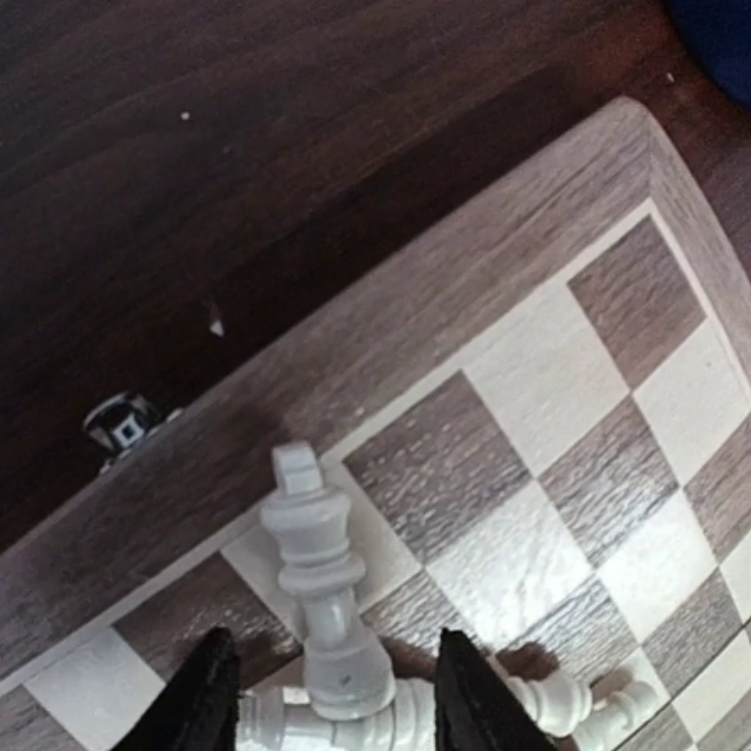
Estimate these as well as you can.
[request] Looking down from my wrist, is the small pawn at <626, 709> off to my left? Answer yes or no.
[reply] no
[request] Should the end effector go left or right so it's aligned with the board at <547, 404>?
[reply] right
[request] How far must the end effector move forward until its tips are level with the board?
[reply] 3.9 centimetres
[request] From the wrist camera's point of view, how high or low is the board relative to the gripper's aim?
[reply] 3.1 centimetres up
